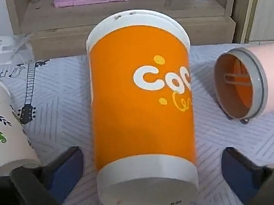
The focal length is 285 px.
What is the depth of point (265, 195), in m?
0.078
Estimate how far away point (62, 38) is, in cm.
56.9
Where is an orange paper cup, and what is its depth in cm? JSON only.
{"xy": [144, 109], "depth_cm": 16.6}
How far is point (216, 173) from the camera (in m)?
0.203
